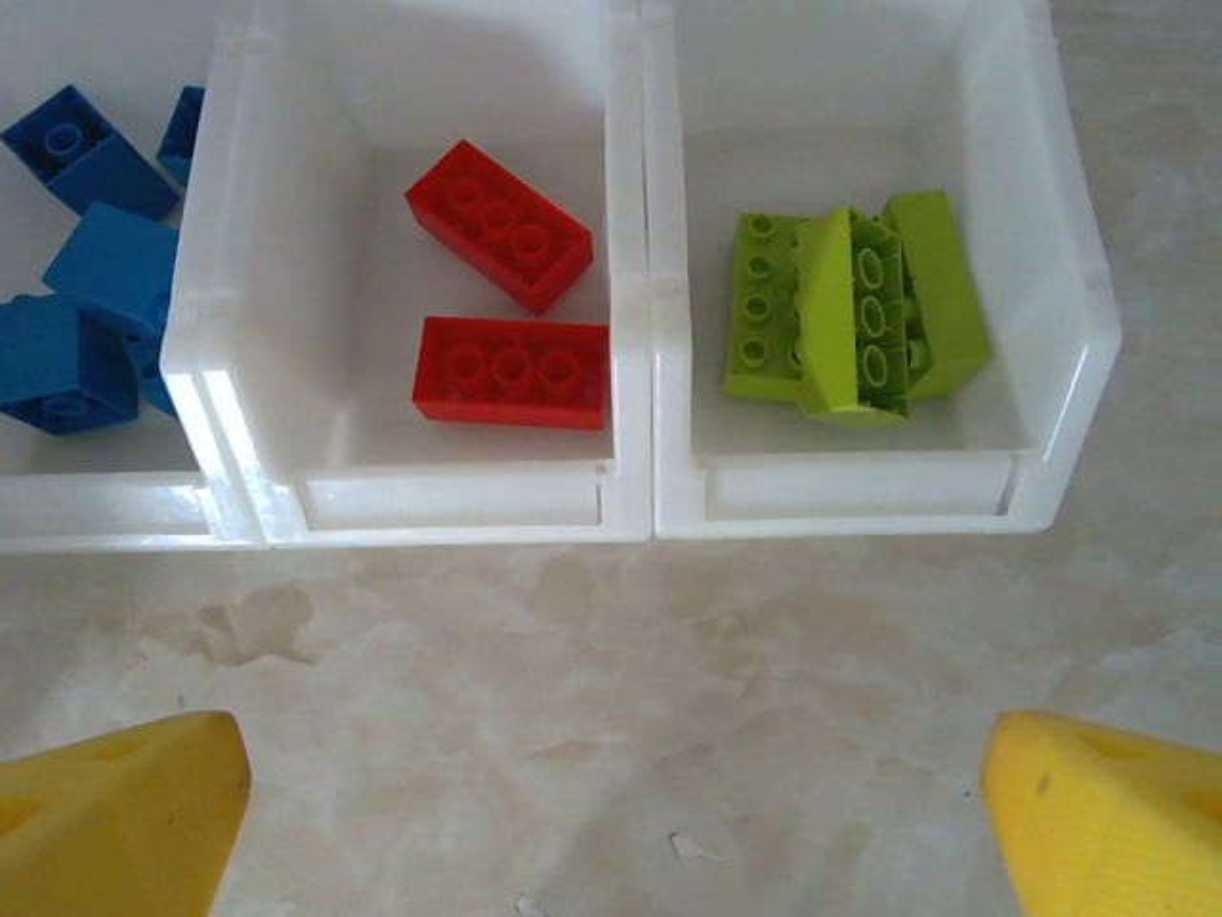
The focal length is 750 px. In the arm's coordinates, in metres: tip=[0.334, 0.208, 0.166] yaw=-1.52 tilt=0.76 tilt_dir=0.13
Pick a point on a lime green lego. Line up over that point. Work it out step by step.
Lime green lego: at (948, 339)
Spot straight below the gripper: (649, 723)
Gap right in the picture ≈ 0.099 m
Gap up in the picture ≈ 0.117 m
Picture right, in the arm's axes = (cos(yaw), sin(yaw)) = (cos(-1.52), sin(-1.52)) = (0.051, -0.999)
Picture up, in the arm's axes = (-sin(yaw), cos(yaw)) = (0.999, 0.051)
Move = gap right · picture right + gap up · picture up = 0.099 · (0.051, -0.999) + 0.117 · (0.999, 0.051) = (0.122, -0.093) m
New position = tip + move = (0.334, 0.208) + (0.122, -0.093) = (0.456, 0.115) m
Distance to move = √(0.122² + (-0.093)²) = 0.153 m
Lined up to begin with (within 0.02 m)? 0.153 ≥ 0.02, so no
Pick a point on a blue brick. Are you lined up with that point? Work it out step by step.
Blue brick: at (176, 151)
Spot straight below the gripper: (649, 723)
Gap right in the picture ≈ -0.163 m
Gap up in the picture ≈ 0.193 m
Picture right, in the arm's axes = (cos(yaw), sin(yaw)) = (cos(-1.52), sin(-1.52)) = (0.051, -0.999)
Picture up, in the arm's axes = (-sin(yaw), cos(yaw)) = (0.999, 0.051)
Move = gap right · picture right + gap up · picture up = -0.163 · (0.051, -0.999) + 0.193 · (0.999, 0.051) = (0.184, 0.173) m
New position = tip + move = (0.334, 0.208) + (0.184, 0.173) = (0.518, 0.381) m
Distance to move = √(0.184² + 0.173²) = 0.253 m
Lined up (within 0.02 m)? 0.253 ≥ 0.02, so no
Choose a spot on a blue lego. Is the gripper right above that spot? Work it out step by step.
Blue lego: at (73, 151)
Spot straight below the gripper: (649, 723)
Gap right in the picture ≈ -0.200 m
Gap up in the picture ≈ 0.193 m
Picture right, in the arm's axes = (cos(yaw), sin(yaw)) = (cos(-1.52), sin(-1.52)) = (0.051, -0.999)
Picture up, in the arm's axes = (-sin(yaw), cos(yaw)) = (0.999, 0.051)
Move = gap right · picture right + gap up · picture up = -0.200 · (0.051, -0.999) + 0.193 · (0.999, 0.051) = (0.183, 0.210) m
New position = tip + move = (0.334, 0.208) + (0.183, 0.210) = (0.517, 0.418) m
Distance to move = √(0.183² + 0.210²) = 0.279 m
Lined up (within 0.02 m)? 0.279 ≥ 0.02, so no
